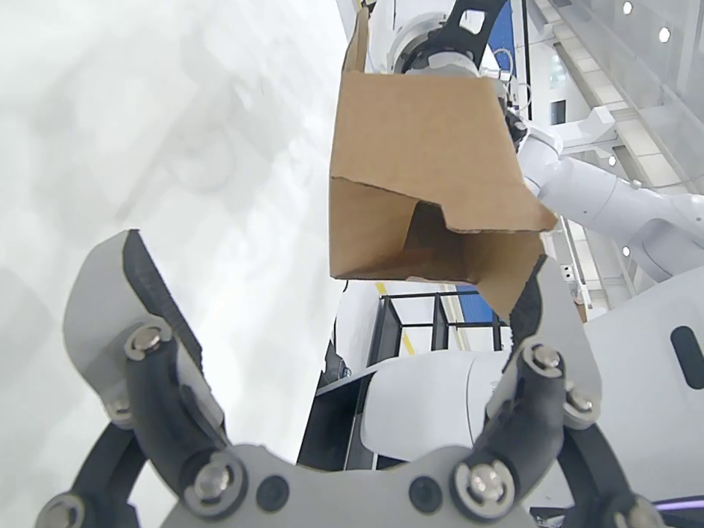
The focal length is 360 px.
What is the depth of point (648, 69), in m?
4.574
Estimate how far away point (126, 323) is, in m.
0.075
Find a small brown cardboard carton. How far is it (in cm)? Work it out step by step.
Location: (403, 126)
Endpoints: (333, 138), (524, 185)
Span in pixels = √((524 - 333)² + (185 - 138)²) = 197 px
Real span ≈ 7.9 cm
Depth = focal length × real span / span in pixels = 360 × 7.9 / 197 = 14.4 cm
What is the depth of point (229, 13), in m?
0.334
